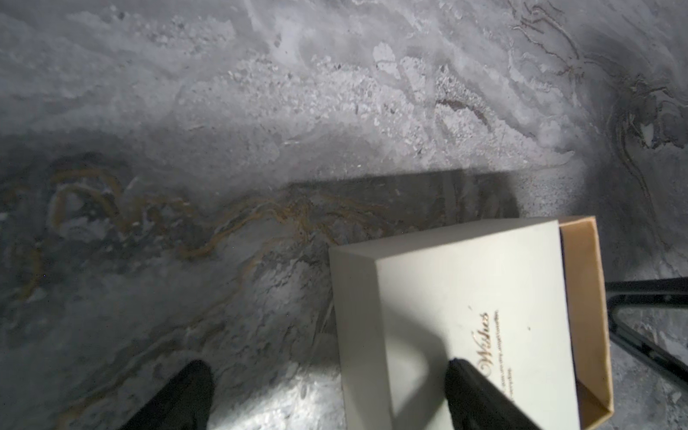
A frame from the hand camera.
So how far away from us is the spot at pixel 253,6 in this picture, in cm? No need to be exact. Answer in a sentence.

Relative to the camera, the spot at pixel 253,6 sits at a depth of 10 cm.

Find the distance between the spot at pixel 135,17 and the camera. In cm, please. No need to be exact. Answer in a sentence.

The distance from the camera to the spot at pixel 135,17 is 9 cm.

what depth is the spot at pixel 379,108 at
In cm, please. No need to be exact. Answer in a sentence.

Looking through the camera, the spot at pixel 379,108 is about 13 cm away.

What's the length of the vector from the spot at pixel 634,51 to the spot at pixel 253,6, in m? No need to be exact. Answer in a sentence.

A string stretched from the spot at pixel 634,51 to the spot at pixel 253,6 would measure 0.29 m.

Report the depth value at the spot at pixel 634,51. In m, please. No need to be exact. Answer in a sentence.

The z-distance from the camera to the spot at pixel 634,51 is 0.24 m.

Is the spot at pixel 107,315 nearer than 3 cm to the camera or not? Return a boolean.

False

